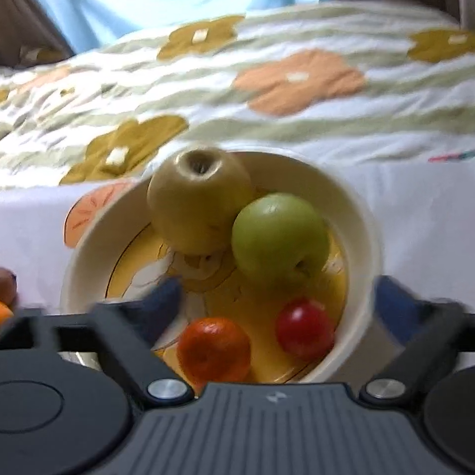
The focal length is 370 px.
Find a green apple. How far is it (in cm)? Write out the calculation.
Location: (280, 236)
Opposite edges: (231, 238), (330, 244)
Size in the image = sqrt((330 - 231)^2 + (244 - 238)^2) = 99 px
True size: about 5.5 cm
Depth = focal length * true size / size in the image = 370 * 5.5 / 99 = 20.6 cm
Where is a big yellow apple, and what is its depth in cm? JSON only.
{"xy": [198, 201], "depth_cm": 21.6}
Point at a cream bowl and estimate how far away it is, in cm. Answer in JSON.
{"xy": [350, 206], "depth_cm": 22.5}
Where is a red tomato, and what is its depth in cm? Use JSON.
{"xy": [304, 328], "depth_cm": 17.8}
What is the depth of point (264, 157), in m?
0.27
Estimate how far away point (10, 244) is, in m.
0.30
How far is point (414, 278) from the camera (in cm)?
21.5
